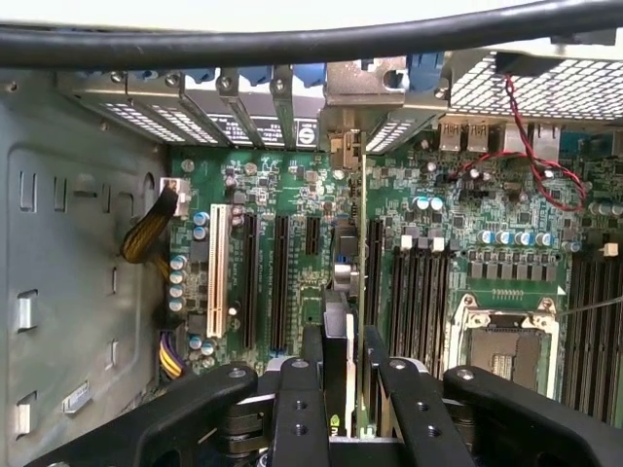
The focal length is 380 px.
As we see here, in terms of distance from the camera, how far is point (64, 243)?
0.157m

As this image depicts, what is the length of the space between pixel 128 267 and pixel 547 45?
0.702ft

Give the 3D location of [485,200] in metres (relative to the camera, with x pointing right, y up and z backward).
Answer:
(0.119, 0.025, -0.259)

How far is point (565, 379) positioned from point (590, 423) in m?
0.229

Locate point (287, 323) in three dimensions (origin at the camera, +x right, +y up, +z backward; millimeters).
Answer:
(-16, -58, -260)

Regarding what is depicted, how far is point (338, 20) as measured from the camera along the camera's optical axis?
0.102 metres

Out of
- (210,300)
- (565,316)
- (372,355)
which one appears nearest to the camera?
(372,355)

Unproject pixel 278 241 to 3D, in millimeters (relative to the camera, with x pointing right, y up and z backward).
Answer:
(-21, -2, -250)

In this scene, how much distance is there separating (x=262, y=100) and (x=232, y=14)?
5.4cm

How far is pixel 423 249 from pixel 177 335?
0.165 m

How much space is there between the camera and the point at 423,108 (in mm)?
147

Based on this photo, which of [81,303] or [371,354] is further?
[81,303]

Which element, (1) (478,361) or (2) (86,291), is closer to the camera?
(2) (86,291)

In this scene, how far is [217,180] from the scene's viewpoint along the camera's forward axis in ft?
0.838

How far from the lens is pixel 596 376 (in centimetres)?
26.6

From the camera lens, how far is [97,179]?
0.587 ft

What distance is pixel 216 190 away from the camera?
256 millimetres

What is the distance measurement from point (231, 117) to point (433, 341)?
0.636 feet

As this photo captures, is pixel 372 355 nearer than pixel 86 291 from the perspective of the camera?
Yes

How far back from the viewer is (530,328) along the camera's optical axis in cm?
26.2

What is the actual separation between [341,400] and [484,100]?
162 mm

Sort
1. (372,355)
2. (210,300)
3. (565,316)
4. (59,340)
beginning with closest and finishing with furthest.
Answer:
(372,355)
(59,340)
(210,300)
(565,316)

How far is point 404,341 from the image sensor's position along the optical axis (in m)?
0.261
